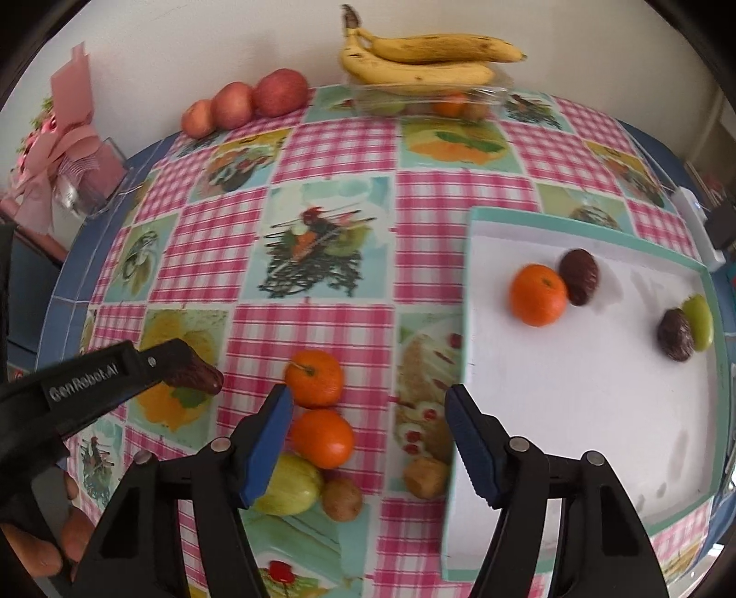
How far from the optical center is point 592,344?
0.147m

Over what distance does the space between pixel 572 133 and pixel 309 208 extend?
0.338 meters

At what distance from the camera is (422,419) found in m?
0.155

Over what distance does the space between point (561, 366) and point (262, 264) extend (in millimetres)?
228

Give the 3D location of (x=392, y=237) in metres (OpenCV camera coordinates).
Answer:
(0.019, -0.058, 0.201)

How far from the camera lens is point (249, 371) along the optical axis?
18.1cm

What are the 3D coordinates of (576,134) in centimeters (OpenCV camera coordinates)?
(26.6, -23.2, 22.6)

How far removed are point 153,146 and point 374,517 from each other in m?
0.706

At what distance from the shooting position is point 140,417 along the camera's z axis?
0.179 meters

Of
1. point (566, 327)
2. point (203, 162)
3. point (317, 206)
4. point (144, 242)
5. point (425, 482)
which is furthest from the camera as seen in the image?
point (203, 162)

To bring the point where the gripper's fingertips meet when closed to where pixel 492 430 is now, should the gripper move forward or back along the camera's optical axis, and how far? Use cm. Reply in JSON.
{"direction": "back", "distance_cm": 5.2}

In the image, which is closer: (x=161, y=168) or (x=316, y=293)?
(x=316, y=293)

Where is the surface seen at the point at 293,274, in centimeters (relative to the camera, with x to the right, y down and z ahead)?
(-5.4, -3.1, 20.3)

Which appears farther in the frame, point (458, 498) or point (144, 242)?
point (144, 242)

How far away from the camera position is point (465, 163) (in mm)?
211

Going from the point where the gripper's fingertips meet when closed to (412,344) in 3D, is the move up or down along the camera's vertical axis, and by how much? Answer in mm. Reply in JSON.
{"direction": "up", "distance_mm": 19}

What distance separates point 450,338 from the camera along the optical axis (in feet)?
0.555

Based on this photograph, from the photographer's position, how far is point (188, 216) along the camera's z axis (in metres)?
0.253

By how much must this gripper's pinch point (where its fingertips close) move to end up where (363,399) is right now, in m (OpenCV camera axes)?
(-0.003, 0.014, 0.035)

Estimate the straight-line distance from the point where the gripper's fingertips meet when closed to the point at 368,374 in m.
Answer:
0.040

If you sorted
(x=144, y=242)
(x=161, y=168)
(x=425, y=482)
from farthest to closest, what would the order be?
1. (x=161, y=168)
2. (x=144, y=242)
3. (x=425, y=482)

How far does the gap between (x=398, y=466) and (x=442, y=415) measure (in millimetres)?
40

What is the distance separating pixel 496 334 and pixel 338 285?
0.109m

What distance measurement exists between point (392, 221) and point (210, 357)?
17.2 centimetres

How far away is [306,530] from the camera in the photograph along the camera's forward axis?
0.137 metres

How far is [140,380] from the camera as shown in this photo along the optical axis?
4.26 inches

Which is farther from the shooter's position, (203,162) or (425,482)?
(203,162)
